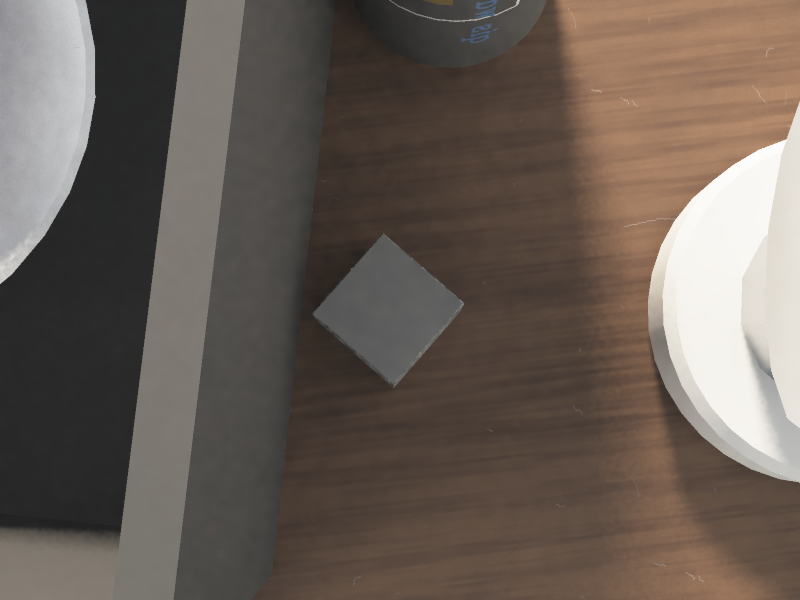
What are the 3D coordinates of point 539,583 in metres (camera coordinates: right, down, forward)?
(0.053, 0.107, 0.471)

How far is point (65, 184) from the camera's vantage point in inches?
15.48

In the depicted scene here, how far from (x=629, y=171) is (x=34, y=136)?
223 millimetres

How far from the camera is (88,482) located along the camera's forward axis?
1.546 feet

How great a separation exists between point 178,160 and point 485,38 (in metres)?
0.215

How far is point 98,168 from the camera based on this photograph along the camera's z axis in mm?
483

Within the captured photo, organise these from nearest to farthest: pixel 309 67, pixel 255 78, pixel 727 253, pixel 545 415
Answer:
pixel 255 78, pixel 309 67, pixel 727 253, pixel 545 415

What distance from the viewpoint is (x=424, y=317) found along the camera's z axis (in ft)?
1.449

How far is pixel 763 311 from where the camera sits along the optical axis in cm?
41.8

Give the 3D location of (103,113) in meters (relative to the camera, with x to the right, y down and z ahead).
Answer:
(-0.116, -0.073, 0.485)

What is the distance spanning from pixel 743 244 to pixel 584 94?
9.0 centimetres

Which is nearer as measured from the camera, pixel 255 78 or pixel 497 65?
pixel 255 78

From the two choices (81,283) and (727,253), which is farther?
(81,283)

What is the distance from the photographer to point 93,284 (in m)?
0.479

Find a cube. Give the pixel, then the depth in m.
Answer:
(388, 310), 0.442 m

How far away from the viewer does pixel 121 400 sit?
1.556ft

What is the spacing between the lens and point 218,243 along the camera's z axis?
0.867 feet

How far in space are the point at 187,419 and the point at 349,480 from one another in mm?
223
